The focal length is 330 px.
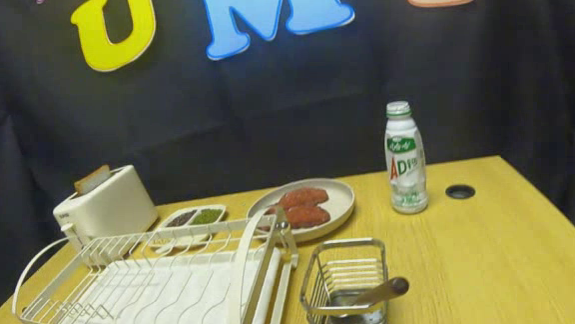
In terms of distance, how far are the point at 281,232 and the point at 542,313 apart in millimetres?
349

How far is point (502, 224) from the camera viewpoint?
1.315ft

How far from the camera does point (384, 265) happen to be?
29.2cm

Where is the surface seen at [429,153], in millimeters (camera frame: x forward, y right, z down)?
(702, 324, -31)

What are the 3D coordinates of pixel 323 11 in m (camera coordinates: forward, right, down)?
(0.644, 0.073, -0.381)

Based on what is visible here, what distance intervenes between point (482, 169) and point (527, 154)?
176 millimetres

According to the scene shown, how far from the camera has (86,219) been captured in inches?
21.68

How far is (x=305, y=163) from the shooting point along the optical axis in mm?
774

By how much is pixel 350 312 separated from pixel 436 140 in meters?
0.580

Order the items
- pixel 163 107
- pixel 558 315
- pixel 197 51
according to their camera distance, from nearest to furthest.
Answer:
pixel 558 315
pixel 197 51
pixel 163 107

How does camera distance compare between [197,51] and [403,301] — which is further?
[197,51]

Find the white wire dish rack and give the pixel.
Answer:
[159,293]

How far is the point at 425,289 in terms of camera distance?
1.063ft

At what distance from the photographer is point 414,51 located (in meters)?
0.634

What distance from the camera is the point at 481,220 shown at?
1.408ft

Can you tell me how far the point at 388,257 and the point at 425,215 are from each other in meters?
0.133

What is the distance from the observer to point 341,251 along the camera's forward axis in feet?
1.475

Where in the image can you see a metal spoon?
[368,296]

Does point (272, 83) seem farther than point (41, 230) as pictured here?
No
